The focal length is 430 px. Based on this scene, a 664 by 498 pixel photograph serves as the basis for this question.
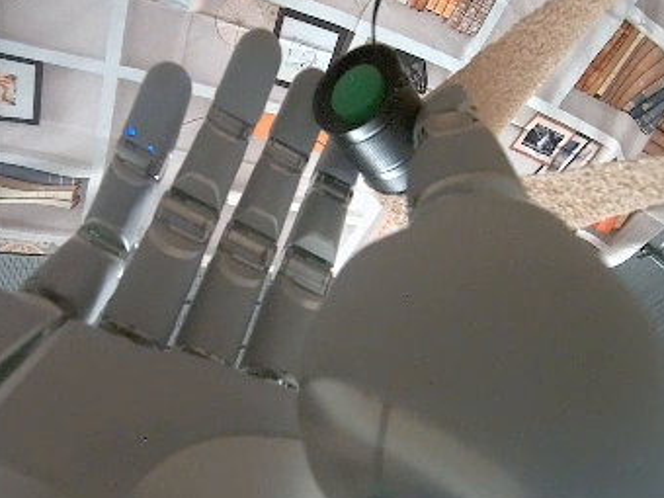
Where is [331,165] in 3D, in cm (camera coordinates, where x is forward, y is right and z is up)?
(14.7, -0.2, 2.6)

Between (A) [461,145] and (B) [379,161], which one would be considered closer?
(A) [461,145]

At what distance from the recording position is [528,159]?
89.6cm

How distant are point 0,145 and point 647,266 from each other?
224.2 cm

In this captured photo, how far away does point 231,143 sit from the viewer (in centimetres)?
12.8

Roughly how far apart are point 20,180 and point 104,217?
25.90 inches

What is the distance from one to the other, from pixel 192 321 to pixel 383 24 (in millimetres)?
623

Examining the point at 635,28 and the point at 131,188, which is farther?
the point at 635,28

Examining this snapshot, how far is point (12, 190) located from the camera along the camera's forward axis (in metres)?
0.61

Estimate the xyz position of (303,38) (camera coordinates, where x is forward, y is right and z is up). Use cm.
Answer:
(61.4, -4.5, 27.4)

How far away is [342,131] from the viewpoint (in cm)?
12.7

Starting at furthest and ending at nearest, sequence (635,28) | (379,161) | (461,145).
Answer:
(635,28) > (379,161) > (461,145)

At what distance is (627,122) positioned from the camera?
3.013ft

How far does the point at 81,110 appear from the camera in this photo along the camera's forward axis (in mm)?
569

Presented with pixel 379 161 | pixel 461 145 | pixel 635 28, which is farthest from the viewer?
pixel 635 28

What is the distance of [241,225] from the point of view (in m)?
0.13

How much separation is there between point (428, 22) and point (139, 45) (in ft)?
1.34

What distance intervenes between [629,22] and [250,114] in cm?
86.1

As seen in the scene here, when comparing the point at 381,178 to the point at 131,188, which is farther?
the point at 381,178

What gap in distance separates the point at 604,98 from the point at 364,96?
2.949ft

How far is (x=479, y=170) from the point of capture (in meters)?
0.10

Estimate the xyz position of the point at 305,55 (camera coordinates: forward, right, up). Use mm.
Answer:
(632, -43, 258)

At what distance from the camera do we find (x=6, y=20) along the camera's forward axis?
1.547 feet
